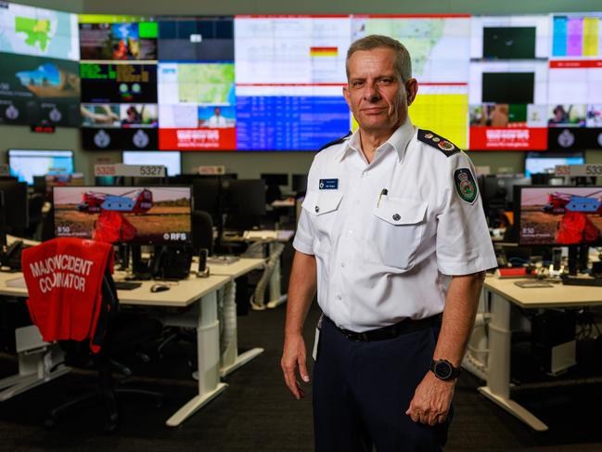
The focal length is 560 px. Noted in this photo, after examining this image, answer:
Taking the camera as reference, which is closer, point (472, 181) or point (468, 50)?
point (472, 181)

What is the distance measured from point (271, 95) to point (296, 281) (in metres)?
7.19

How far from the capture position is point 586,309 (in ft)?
11.1

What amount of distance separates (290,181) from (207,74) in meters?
2.10

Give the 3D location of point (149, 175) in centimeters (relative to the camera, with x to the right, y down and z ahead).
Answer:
(-89, -30, 332)

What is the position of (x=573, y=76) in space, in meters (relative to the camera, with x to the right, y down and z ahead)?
(4.03, -2.21, 8.30)

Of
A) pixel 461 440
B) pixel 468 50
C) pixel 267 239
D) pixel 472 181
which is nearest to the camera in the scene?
pixel 472 181

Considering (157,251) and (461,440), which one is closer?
(461,440)

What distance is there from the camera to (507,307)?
2.94m

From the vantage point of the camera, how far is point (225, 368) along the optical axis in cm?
351

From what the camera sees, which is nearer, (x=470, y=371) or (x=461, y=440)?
(x=461, y=440)

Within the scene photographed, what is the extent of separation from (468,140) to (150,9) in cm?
532

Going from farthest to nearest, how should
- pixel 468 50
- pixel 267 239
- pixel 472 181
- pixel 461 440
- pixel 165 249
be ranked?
pixel 468 50 > pixel 267 239 > pixel 165 249 > pixel 461 440 > pixel 472 181

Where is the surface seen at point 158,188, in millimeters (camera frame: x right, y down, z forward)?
(-804, -209, 3166)

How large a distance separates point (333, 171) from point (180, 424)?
185cm

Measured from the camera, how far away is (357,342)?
1.43 m

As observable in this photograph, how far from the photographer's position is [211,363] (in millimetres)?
3119

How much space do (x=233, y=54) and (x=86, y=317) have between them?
6641mm

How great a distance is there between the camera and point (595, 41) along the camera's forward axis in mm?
8289

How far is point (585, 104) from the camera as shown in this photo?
8367 millimetres

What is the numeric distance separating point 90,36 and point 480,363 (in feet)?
25.1

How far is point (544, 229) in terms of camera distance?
10.1 feet

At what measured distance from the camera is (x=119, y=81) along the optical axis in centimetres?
856
